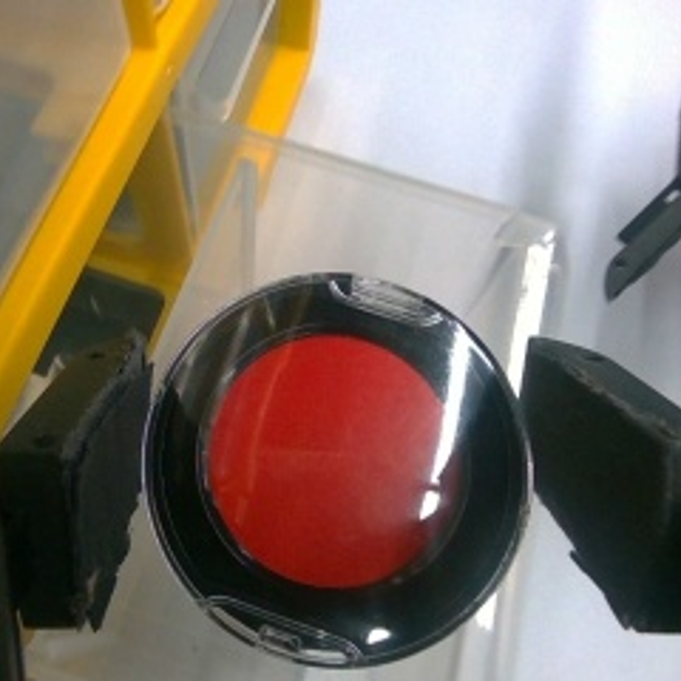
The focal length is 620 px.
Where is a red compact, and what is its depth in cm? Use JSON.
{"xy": [336, 478], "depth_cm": 8.5}
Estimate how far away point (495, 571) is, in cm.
8.1
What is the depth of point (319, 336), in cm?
9.1
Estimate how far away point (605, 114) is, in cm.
29.1
